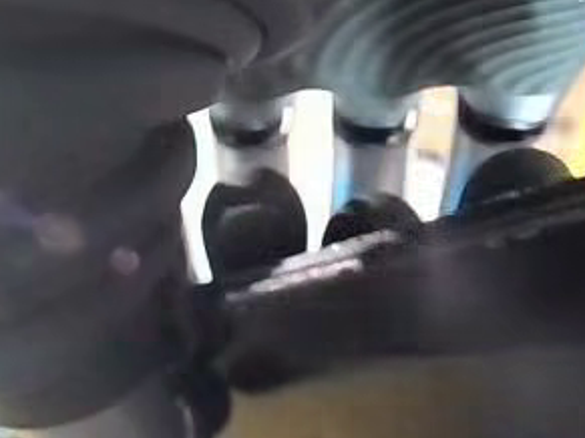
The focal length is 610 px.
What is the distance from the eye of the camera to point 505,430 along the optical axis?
7.5cm

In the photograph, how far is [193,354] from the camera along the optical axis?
0.274ft

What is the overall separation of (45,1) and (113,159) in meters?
0.016

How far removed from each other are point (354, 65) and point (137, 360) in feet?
0.155

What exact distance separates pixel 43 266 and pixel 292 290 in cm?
3.7

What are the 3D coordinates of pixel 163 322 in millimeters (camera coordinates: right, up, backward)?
(-16, -13, -73)

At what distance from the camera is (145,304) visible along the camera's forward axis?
2.66 inches

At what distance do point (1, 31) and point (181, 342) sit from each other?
0.045m

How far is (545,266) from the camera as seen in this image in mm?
69

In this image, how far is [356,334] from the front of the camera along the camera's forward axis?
0.081m

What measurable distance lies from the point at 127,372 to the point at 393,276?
0.114 ft

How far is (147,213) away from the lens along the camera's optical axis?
0.063 meters

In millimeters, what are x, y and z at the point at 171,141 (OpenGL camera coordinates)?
(-13, 8, -66)

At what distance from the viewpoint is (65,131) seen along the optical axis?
5.1 cm

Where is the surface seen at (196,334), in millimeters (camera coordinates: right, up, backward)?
(-14, -16, -84)

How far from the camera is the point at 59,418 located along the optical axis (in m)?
0.068

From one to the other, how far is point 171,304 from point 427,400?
37 mm

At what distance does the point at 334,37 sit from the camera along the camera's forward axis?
78mm
